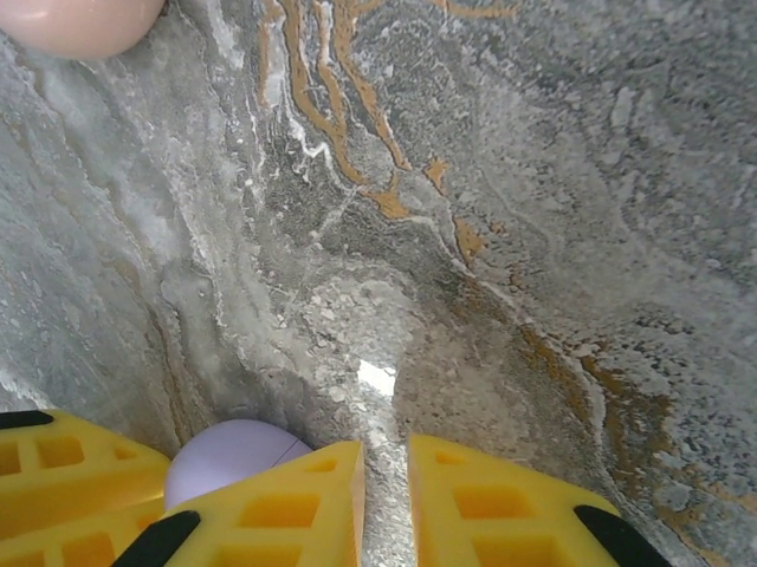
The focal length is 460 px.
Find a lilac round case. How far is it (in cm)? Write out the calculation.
Pixel: (234, 449)
Opposite edges: (167, 476), (283, 430)
Size in pixels = sqrt((283 - 167)^2 + (476 - 430)^2) = 125 px
True size: about 2.8 cm
Distance = focal length * true size / size in pixels = 460 * 2.8 / 125 = 10.3 cm
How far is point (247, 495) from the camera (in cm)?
6.9
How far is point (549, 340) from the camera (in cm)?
7.8
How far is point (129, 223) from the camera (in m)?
0.115
